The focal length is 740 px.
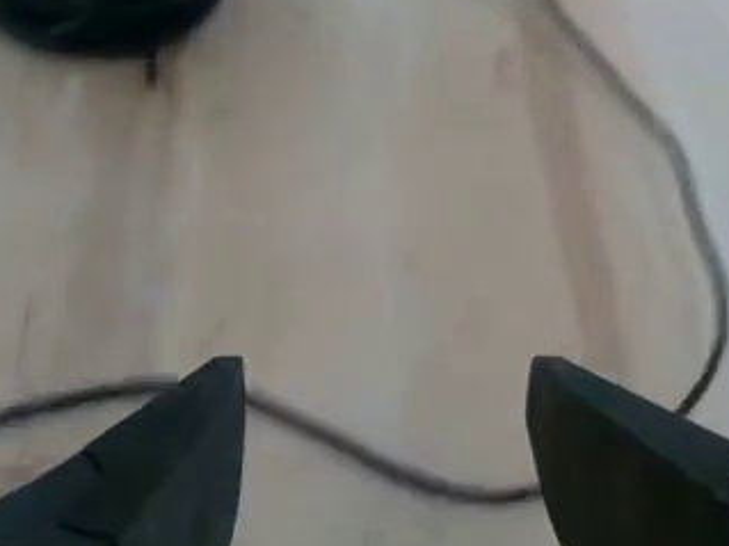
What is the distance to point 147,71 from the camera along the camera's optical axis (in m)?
0.18

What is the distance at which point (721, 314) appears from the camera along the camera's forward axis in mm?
189

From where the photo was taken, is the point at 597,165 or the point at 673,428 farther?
the point at 597,165

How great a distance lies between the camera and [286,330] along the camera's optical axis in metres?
0.15

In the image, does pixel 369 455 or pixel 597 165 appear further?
pixel 597 165

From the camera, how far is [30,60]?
169mm

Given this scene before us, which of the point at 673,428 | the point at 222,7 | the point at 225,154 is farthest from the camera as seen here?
the point at 222,7

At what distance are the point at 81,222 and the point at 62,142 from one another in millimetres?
21

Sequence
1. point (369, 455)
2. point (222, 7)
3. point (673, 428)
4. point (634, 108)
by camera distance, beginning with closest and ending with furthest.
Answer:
point (673, 428), point (369, 455), point (222, 7), point (634, 108)

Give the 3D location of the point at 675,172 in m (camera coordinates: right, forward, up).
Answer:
(0.086, 0.209, 0.028)

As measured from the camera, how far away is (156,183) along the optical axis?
162 mm

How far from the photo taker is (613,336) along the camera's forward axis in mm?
176

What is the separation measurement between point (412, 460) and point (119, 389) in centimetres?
5.9

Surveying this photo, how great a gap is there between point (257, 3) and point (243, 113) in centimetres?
3.9

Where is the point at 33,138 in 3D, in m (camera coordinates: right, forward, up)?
(-0.073, 0.159, 0.030)

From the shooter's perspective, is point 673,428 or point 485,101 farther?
point 485,101

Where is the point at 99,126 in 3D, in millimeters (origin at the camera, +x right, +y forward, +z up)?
(-61, 165, 33)

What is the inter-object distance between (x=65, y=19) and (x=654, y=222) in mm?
156

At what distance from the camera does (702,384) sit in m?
0.18

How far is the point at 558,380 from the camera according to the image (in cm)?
9.7

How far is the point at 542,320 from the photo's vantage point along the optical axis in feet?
0.57

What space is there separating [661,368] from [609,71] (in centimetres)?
9.4

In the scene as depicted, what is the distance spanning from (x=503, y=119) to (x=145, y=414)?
0.15 meters
